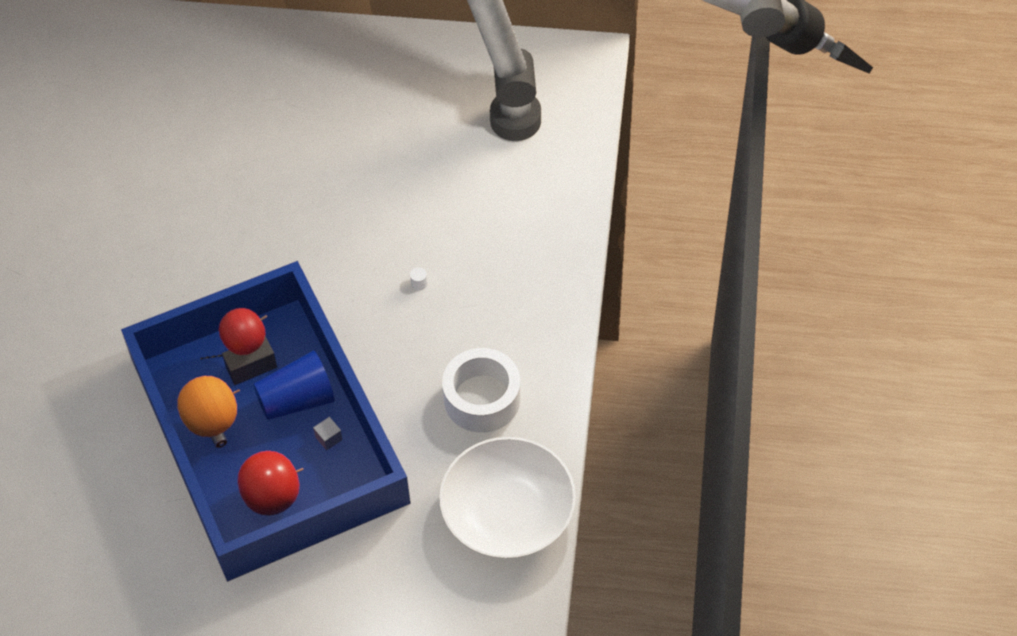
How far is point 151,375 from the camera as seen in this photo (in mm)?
2507

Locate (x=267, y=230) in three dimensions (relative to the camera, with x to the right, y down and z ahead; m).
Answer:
(-0.352, -0.128, 2.730)

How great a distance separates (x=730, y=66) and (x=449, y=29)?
125.4cm

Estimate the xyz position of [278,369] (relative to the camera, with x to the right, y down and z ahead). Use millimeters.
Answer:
(-319, 71, 2594)

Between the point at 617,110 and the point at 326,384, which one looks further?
the point at 617,110

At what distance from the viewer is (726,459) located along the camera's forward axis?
8.293ft

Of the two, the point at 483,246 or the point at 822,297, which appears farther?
the point at 822,297

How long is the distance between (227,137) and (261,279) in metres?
0.33

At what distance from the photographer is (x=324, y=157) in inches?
110.30

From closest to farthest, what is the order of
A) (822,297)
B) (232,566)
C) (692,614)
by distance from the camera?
(232,566) → (692,614) → (822,297)

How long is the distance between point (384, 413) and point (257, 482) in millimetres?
228

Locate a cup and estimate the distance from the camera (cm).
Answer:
[295, 388], 250.0 cm

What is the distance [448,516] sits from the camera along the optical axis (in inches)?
95.76

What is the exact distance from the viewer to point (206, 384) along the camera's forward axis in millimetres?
2468

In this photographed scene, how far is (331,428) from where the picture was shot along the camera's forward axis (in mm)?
2509

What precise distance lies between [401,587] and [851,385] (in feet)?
4.75

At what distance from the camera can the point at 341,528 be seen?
96.24 inches

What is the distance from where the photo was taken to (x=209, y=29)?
116.03 inches
